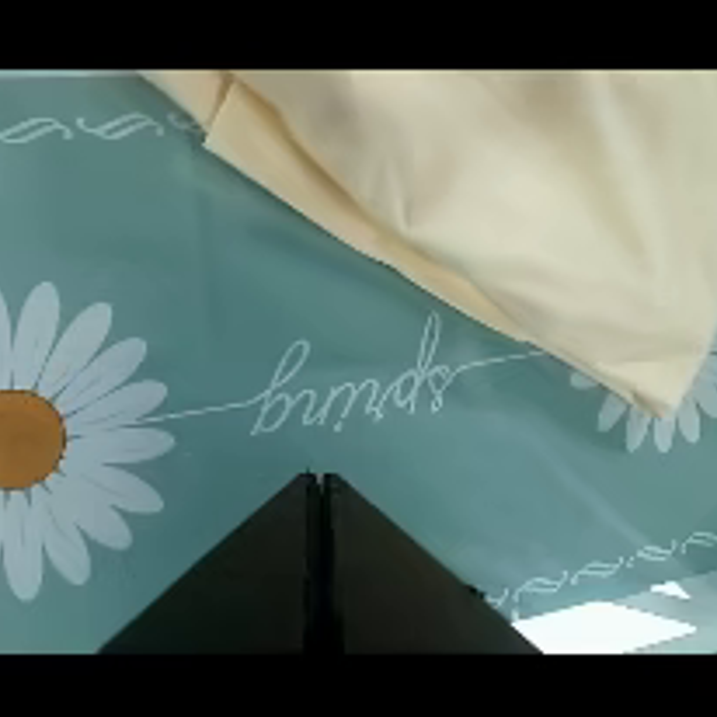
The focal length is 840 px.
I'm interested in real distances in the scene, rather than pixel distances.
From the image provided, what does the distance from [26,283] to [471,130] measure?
0.191m

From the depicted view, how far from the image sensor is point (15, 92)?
1.021ft

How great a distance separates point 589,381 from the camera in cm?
42.7

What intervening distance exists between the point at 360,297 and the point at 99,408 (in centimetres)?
12.2

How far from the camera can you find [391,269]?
1.241 ft

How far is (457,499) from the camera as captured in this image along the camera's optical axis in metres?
0.400

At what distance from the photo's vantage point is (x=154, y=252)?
335 mm

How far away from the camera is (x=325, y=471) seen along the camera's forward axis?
14.56 inches

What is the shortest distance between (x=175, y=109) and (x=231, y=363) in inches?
4.15

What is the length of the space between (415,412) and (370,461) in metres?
0.031

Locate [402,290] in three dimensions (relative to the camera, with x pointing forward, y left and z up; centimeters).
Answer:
(38.1, -2.0, 3.1)

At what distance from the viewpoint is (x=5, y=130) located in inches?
12.22

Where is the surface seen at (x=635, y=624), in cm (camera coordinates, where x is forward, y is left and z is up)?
(44.6, -14.7, -14.2)

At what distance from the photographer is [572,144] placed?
37.4cm

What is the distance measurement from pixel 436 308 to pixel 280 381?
0.271 feet

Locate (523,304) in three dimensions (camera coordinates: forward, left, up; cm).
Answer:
(37.8, -7.4, 2.4)

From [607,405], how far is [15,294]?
0.287m

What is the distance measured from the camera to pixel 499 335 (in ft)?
1.323
